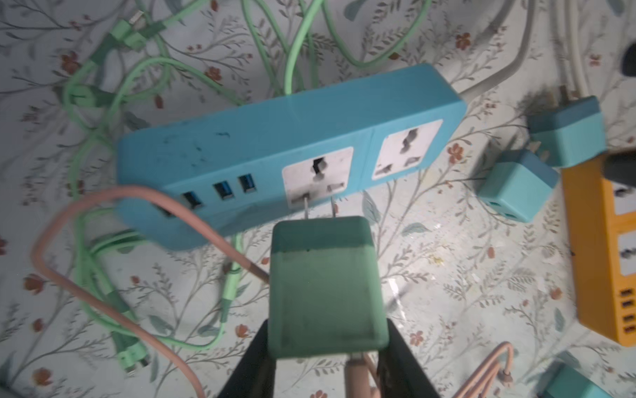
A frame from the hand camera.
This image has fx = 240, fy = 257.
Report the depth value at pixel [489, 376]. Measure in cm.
21.8cm

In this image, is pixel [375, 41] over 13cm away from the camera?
yes

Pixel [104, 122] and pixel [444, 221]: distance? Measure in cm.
29.3cm

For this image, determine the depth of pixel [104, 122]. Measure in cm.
19.0cm

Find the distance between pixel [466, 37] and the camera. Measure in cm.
19.8cm

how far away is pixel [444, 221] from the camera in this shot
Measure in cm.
21.0cm

